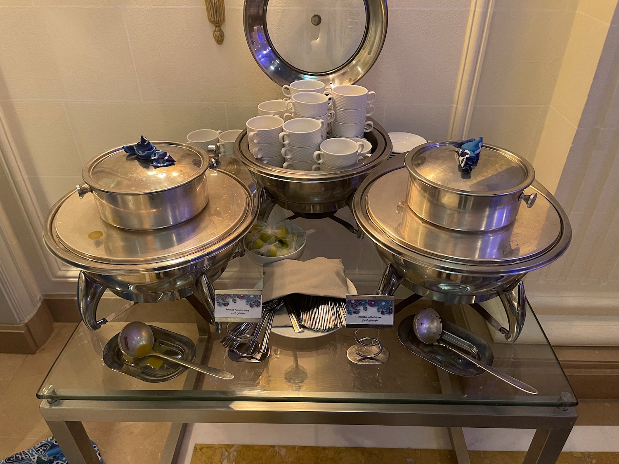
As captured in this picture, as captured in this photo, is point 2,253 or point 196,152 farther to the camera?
point 2,253

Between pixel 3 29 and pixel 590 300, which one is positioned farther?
pixel 590 300

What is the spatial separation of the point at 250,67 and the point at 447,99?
55 centimetres

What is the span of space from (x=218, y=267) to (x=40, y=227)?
1043 mm

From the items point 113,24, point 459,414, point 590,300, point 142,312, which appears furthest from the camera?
point 590,300

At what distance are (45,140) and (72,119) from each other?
13 cm

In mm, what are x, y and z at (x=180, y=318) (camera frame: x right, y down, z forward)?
(-276, 185, 923)

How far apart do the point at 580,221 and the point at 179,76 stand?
1221mm

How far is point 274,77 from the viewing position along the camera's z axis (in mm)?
1144

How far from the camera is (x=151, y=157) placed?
0.80m

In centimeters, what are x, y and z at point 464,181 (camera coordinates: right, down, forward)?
(27, -9, 75)

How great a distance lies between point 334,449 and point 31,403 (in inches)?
41.2

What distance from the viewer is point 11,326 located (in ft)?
5.26

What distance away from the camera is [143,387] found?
0.82 metres

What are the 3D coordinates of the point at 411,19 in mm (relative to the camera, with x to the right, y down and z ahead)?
(261, -542, 1096)

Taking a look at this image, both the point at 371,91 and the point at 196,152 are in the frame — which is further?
the point at 371,91

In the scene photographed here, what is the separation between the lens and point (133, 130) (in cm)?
129

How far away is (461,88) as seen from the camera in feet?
3.82

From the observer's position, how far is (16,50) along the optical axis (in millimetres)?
1185

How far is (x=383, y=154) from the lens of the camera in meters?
0.98

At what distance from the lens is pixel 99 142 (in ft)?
4.35

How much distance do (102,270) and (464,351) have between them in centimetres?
70

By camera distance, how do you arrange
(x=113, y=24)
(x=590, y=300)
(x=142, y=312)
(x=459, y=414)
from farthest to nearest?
(x=590, y=300)
(x=113, y=24)
(x=142, y=312)
(x=459, y=414)
